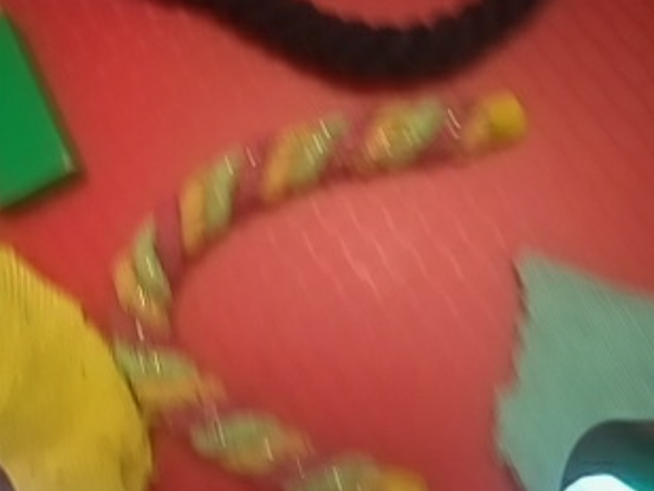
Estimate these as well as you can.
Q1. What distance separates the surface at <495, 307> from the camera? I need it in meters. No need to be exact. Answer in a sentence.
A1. The camera is separated from the surface at <495, 307> by 0.22 meters.

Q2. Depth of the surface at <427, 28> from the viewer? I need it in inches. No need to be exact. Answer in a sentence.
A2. Along the camera's viewing axis, the surface at <427, 28> is 9 inches out.

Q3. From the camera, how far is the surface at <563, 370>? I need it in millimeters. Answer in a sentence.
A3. The range from the camera to the surface at <563, 370> is 211 millimeters.

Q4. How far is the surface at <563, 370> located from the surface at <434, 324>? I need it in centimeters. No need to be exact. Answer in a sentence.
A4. A straight line from the surface at <563, 370> to the surface at <434, 324> would be 4 centimeters long.

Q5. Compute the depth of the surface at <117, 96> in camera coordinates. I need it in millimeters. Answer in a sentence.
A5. Along the camera's viewing axis, the surface at <117, 96> is 229 millimeters out.

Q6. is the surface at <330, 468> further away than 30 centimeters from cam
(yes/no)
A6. No.

